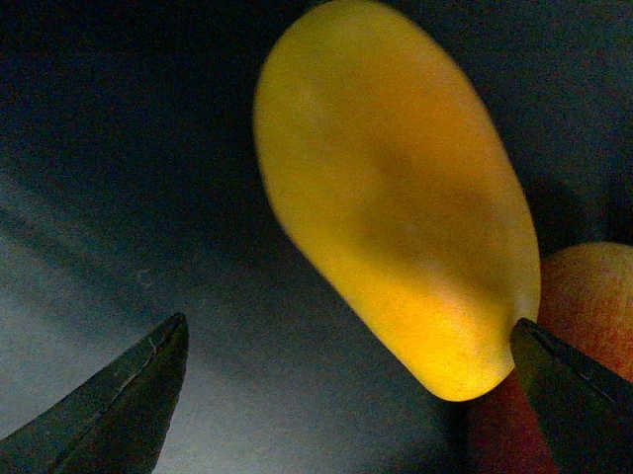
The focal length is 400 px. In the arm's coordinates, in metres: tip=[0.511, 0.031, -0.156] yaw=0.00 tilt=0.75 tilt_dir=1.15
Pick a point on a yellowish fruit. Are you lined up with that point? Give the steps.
Yellowish fruit: at (394, 188)
Where the gripper would land if it went straight down: (296, 320)
Error right in the picture ≈ 0.003 m
Error up in the picture ≈ 0.033 m
Picture right, in the arm's axes = (cos(yaw), sin(yaw)) = (cos(0.00), sin(0.00)) = (1.000, 0.000)
Picture up, in the arm's axes = (-sin(yaw), cos(yaw)) = (0.000, 1.000)
Move = error right × picture right + error up × picture up = 0.003 × (1.000, 0.000) + 0.033 × (0.000, 1.000) = (0.003, 0.033) m
New position = tip + move = (0.511, 0.031) + (0.003, 0.033) = (0.514, 0.064) m
Length of the move = √(0.003² + 0.033²) = 0.033 m
Lined up (within 0.02 m)? 0.033 ≥ 0.02, so no
